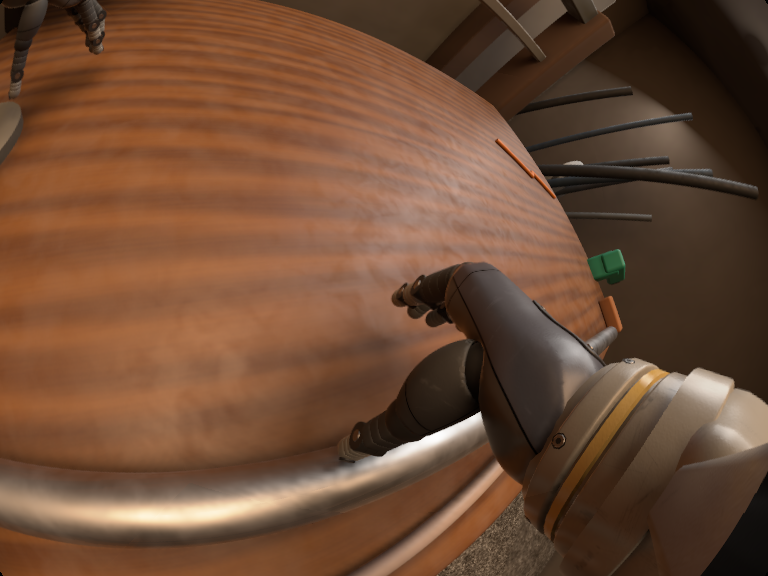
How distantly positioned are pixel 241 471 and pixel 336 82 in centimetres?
55.2

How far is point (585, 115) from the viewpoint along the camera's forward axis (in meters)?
1.809

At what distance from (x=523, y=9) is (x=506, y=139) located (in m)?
0.950

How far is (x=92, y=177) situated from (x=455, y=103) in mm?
908

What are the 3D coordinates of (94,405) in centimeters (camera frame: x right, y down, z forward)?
(-19.0, 7.7, 10.8)

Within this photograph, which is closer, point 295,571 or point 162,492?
point 162,492

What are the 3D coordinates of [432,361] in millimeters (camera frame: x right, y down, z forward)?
(18, 27, 102)

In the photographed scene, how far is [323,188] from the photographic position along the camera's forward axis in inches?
11.65

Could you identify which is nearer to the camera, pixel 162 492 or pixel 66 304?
pixel 162 492

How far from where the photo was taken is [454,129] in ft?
2.021

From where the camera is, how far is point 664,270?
4.967 feet

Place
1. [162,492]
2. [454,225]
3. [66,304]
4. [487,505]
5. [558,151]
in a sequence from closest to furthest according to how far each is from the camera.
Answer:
[162,492], [66,304], [487,505], [454,225], [558,151]

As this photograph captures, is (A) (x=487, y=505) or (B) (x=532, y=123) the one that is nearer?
(A) (x=487, y=505)

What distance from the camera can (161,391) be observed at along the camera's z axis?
0.469 feet

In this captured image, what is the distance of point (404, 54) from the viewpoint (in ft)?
2.477

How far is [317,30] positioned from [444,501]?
923mm

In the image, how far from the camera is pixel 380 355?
254 mm

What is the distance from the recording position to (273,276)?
0.226 meters

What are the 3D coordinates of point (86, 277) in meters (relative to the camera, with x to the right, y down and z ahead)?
(-0.220, -0.008, 0.131)

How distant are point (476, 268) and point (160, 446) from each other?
219 mm

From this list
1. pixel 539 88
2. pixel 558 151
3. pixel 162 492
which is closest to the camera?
pixel 162 492

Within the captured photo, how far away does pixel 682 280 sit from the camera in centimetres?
138.7

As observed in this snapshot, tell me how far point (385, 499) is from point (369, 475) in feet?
0.238
